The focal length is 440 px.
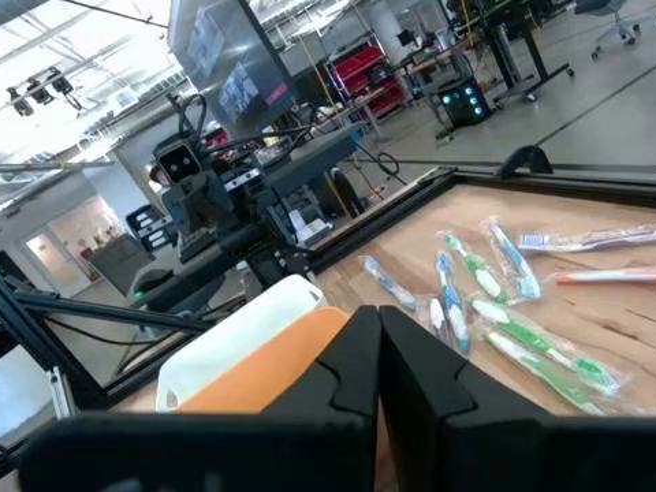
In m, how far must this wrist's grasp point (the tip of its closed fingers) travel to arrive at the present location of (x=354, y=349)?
0.031

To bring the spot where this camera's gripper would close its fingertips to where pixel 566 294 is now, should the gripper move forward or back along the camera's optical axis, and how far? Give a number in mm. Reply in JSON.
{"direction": "forward", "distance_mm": 264}

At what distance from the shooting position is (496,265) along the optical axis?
0.474 meters

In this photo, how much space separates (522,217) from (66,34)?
5.177 m

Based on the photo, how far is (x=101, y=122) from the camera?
4667 mm

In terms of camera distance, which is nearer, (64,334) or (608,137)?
(64,334)

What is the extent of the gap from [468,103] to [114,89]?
3.657m

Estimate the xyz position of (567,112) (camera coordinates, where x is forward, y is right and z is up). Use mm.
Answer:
(3440, 1882, 1046)

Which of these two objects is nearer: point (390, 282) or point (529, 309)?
point (529, 309)

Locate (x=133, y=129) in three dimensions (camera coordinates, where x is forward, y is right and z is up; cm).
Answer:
(475.9, -207.5, 124.7)

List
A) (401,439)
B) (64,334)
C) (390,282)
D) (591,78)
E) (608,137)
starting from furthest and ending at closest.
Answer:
1. (591,78)
2. (608,137)
3. (64,334)
4. (390,282)
5. (401,439)

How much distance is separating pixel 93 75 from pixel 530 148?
16.437 ft

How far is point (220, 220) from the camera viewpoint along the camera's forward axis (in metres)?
0.716

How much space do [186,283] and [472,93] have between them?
4148 mm

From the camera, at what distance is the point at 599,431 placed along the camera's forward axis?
34 millimetres

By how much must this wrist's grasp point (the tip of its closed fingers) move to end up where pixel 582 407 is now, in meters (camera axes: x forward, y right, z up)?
(0.164, 0.147, -0.082)

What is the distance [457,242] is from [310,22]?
487.7cm

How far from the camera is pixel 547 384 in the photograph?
0.304 meters

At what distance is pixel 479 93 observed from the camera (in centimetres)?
447.5

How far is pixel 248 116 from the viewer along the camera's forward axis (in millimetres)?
1255

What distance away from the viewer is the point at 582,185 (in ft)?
1.641

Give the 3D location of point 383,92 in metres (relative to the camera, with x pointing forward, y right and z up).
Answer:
(5.217, 0.652, 1.807)

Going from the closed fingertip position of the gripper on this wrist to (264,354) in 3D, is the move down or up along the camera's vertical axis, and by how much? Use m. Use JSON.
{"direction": "down", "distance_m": 0.091}

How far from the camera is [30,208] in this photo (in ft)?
14.735

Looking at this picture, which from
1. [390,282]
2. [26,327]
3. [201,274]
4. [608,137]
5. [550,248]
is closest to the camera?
[550,248]

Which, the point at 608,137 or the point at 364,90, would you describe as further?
the point at 364,90

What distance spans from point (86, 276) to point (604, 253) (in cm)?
503.7
